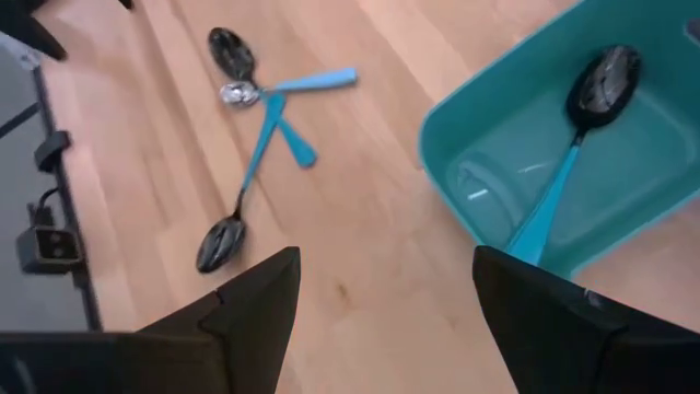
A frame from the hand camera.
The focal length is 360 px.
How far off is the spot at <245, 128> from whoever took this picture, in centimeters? 39.0
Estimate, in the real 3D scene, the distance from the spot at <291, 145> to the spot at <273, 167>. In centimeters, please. 3.0
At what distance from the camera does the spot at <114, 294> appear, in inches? 15.2
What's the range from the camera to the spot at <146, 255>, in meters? 0.387
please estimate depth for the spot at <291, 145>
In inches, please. 14.5
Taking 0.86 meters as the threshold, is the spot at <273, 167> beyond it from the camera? no
